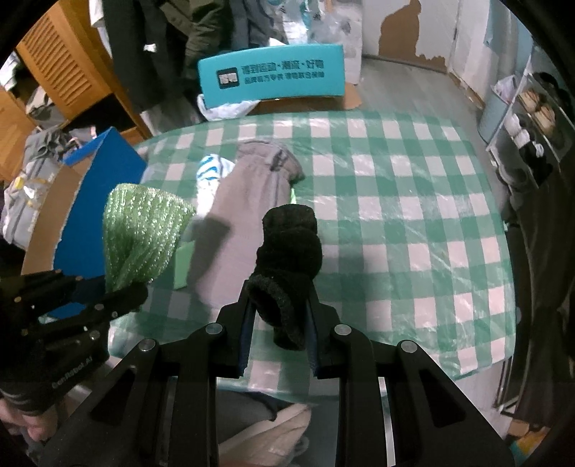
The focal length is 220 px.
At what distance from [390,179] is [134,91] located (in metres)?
0.714

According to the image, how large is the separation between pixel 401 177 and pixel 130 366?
0.343 metres

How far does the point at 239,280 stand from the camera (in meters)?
0.231

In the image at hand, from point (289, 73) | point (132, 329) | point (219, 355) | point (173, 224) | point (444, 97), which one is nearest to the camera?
point (219, 355)

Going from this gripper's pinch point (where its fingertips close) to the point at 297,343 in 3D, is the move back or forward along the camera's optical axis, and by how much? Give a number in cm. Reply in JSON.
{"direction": "back", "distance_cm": 2.2}

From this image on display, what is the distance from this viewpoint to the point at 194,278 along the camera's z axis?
0.809 feet

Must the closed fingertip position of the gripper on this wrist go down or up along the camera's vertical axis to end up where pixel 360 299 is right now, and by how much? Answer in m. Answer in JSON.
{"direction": "down", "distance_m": 0.038}

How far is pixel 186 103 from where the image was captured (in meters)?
0.746

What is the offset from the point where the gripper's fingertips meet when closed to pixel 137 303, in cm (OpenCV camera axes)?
(-10.7, 1.7, 0.7)

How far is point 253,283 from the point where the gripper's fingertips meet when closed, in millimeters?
31

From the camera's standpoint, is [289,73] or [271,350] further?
[289,73]

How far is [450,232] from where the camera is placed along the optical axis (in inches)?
9.09

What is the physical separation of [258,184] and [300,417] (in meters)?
0.389

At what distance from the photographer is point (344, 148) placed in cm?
30.8

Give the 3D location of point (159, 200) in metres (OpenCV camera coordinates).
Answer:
(-0.093, -0.025, 0.156)

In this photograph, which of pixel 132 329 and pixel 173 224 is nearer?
pixel 173 224

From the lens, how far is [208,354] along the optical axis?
0.064 metres

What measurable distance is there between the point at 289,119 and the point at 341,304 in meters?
0.291

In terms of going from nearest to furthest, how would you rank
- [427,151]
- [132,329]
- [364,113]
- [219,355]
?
[219,355] → [132,329] → [427,151] → [364,113]

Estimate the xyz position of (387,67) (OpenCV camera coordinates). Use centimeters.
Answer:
(72.1, -109.0, 102.6)

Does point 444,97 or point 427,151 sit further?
point 444,97

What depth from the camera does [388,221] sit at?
0.260 metres

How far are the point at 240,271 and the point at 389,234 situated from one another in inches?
7.26

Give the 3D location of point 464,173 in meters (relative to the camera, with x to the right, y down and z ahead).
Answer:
(0.291, -0.093, 0.246)

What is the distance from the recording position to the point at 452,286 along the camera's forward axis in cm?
20.4

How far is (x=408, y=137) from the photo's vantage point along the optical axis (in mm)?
292

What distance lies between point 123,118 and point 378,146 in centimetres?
115.1
